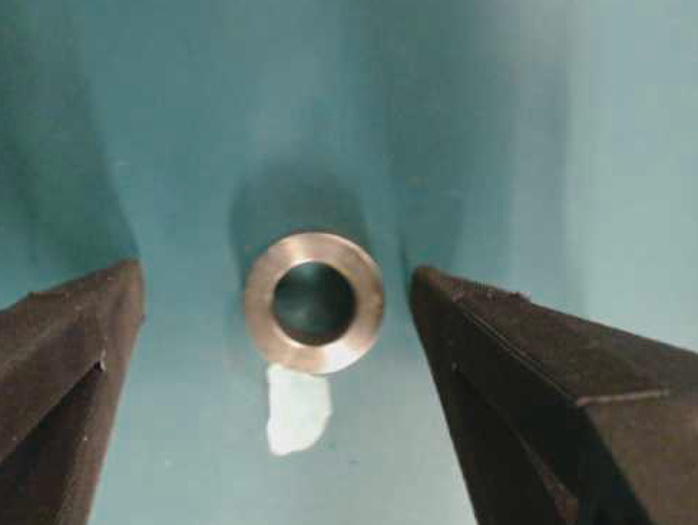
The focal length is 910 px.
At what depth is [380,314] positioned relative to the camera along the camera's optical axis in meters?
0.16

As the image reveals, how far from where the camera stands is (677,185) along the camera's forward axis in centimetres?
17.0

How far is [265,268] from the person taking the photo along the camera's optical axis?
6.32 inches

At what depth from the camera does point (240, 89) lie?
0.16 metres

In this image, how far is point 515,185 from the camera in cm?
16.8

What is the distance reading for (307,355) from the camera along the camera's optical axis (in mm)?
164

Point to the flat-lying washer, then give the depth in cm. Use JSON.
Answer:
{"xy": [311, 301], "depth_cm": 16.8}

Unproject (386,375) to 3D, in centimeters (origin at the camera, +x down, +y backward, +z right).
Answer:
(2.1, -17.3, 0.7)

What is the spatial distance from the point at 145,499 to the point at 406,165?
80mm

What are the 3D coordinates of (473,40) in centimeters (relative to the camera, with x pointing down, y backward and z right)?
(-4.0, -16.4, 2.2)

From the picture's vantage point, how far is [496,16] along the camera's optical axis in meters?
0.16

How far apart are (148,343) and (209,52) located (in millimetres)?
55

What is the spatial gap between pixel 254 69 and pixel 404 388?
6.5 centimetres

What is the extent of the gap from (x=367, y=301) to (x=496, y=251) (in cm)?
2.7

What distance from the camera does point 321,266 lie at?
0.17 metres
